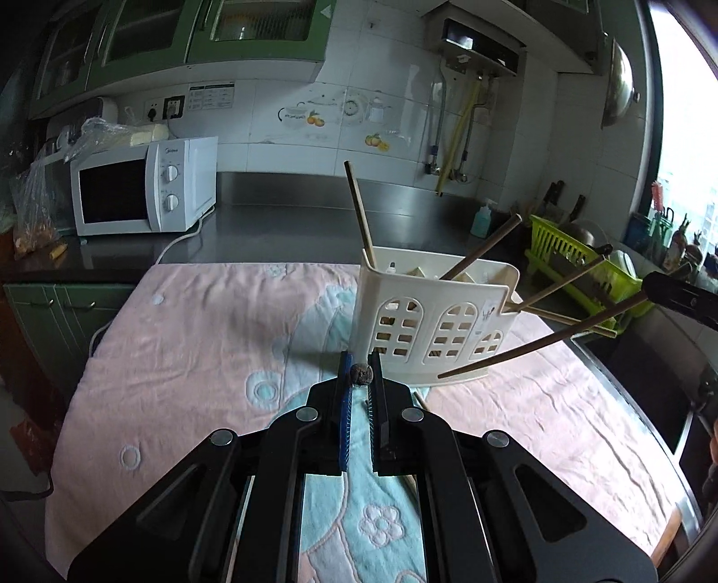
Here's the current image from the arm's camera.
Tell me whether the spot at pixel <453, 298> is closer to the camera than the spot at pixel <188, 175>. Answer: Yes.
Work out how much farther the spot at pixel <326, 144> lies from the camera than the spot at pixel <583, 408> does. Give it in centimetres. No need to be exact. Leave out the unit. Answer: 62
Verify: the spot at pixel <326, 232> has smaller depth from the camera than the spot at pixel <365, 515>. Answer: No.
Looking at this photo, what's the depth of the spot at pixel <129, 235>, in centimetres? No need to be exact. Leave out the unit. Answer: 56
